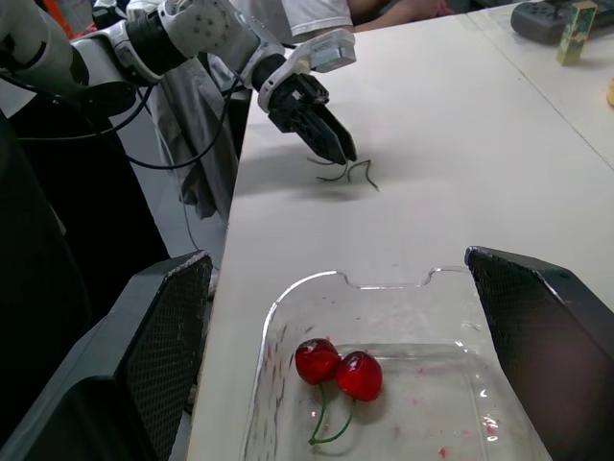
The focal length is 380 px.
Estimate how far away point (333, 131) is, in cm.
40.8
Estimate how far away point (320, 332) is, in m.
0.29
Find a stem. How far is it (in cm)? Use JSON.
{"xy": [314, 441], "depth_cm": 24.4}
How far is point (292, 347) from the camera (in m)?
0.28
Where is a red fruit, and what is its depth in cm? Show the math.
Location: (317, 355)
Edge pixels: (296, 368), (338, 353)
Apparent size = sqrt((338 - 296)^2 + (368 - 353)^2) = 45 px
Real size: about 3.0 cm
Depth = focal length * real size / apparent size = 380 * 3.0 / 45 = 25.3 cm
